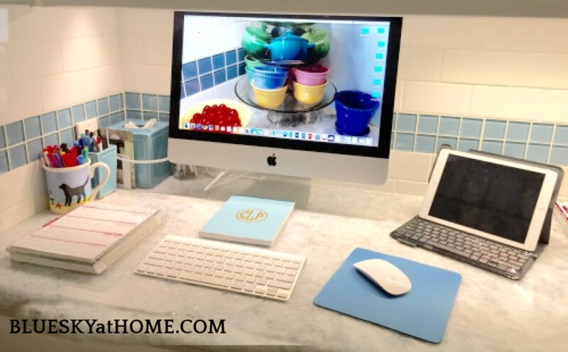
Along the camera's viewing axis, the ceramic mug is 5.4 feet out.
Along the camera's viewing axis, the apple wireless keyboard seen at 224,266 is 4.7 feet out.
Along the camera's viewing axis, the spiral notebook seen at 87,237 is 4.9 feet out.
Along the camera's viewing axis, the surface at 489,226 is 5.1 feet out.
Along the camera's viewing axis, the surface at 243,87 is 5.4 feet out.
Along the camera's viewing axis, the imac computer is 5.3 feet out.
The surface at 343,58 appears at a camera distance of 5.2 feet.
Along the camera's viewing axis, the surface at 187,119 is 5.5 feet out.
